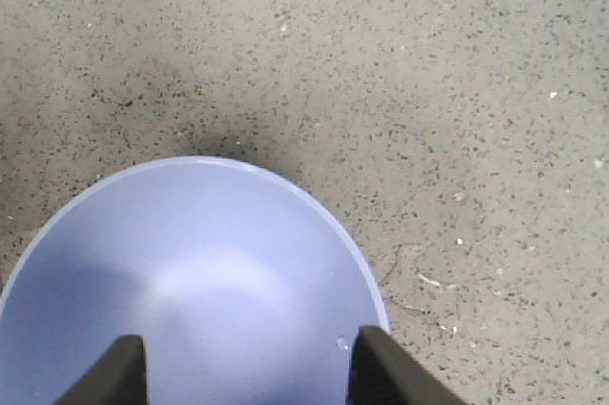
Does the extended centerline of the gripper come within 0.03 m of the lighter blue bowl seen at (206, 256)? no
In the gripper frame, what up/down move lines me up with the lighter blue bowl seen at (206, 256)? 0.050 m down
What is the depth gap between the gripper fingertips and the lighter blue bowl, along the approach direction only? roughly 0.165 m
